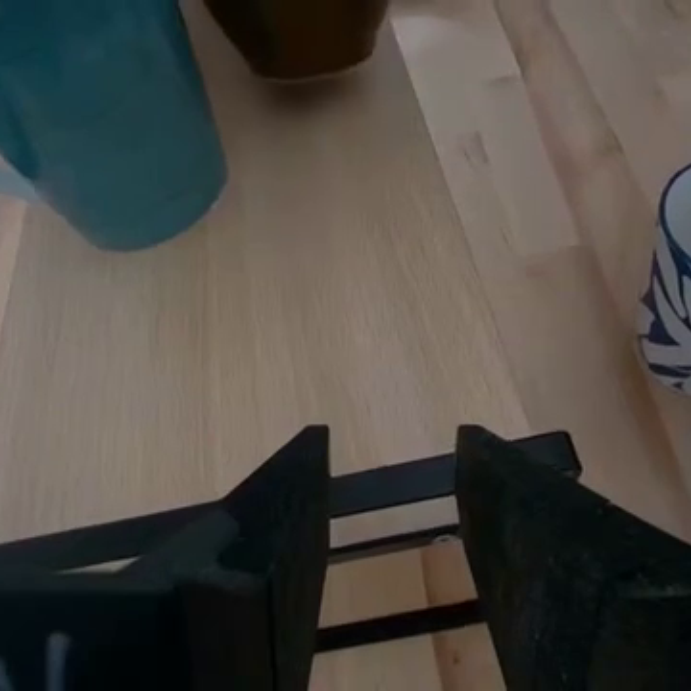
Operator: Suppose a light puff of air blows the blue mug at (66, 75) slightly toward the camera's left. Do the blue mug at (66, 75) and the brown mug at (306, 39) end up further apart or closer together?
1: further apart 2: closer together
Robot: 1: further apart
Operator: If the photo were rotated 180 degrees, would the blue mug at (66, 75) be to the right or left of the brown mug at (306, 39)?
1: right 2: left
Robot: 1: right
